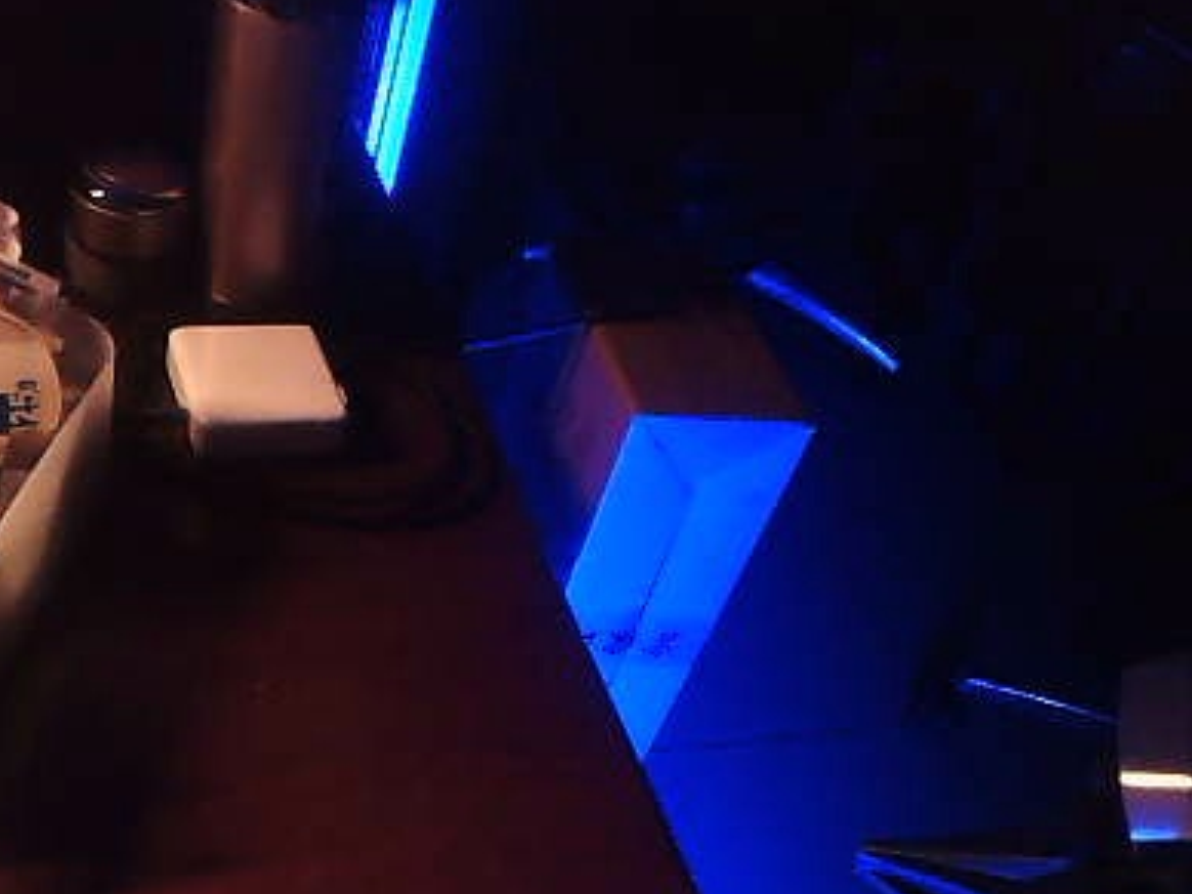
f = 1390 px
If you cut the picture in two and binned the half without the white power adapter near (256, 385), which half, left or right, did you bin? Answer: right
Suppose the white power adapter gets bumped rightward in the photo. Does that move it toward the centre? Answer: yes
